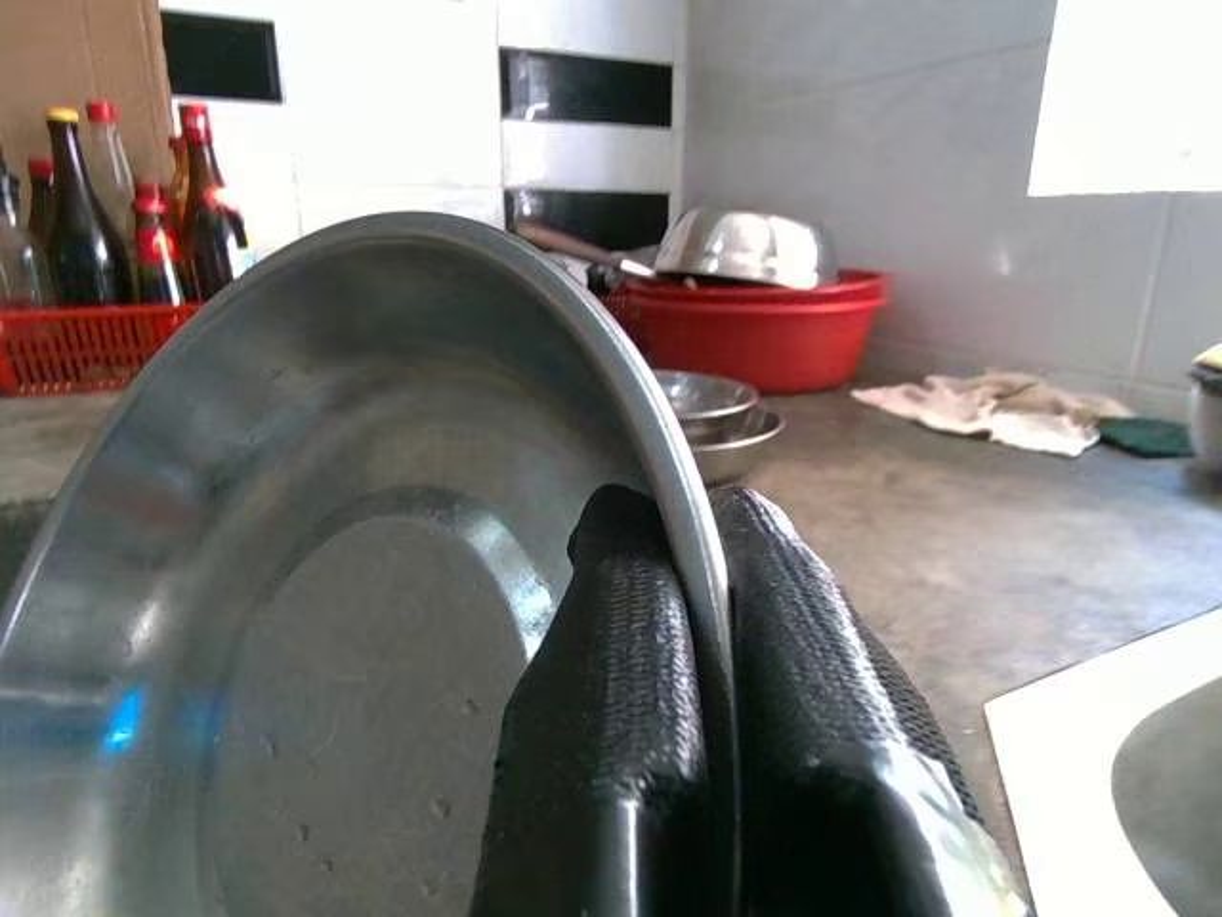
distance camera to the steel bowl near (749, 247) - 31.5 inches.
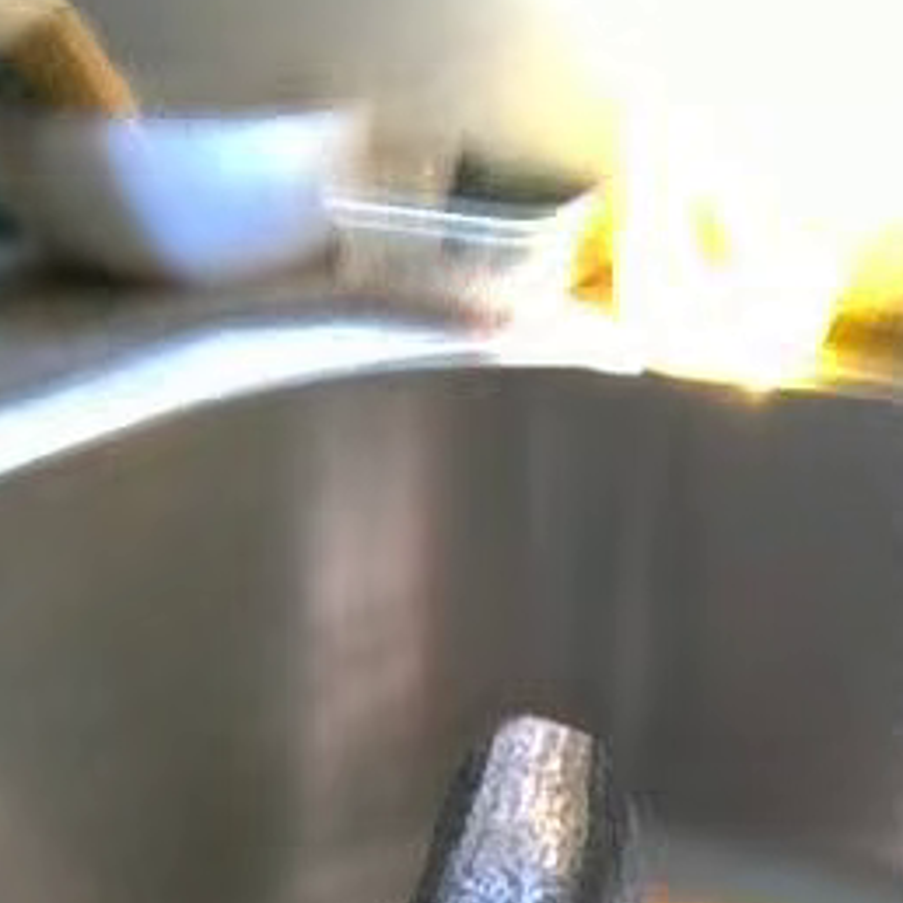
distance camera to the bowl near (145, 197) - 18.0 inches.
